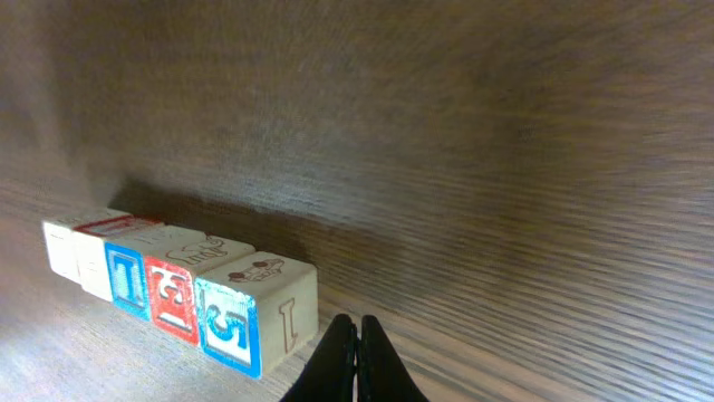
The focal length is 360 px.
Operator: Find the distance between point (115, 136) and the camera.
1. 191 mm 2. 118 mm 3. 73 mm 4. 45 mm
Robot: 1. 191 mm
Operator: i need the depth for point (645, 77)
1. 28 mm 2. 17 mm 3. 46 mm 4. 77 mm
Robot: 4. 77 mm
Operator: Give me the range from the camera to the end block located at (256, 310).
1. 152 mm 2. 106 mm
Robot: 2. 106 mm
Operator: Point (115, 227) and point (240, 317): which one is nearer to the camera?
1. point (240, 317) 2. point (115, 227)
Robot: 1. point (240, 317)
